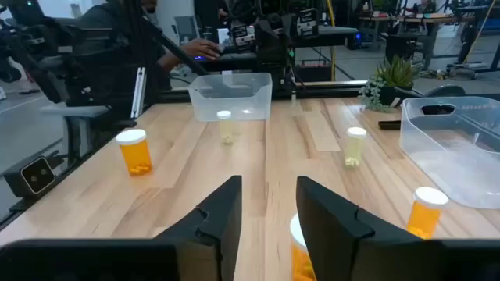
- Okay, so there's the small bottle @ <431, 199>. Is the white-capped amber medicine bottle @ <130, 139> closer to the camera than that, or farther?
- farther
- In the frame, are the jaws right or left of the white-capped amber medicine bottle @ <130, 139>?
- right
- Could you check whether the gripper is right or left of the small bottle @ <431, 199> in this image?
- left
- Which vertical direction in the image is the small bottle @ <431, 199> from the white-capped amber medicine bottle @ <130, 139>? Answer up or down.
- down
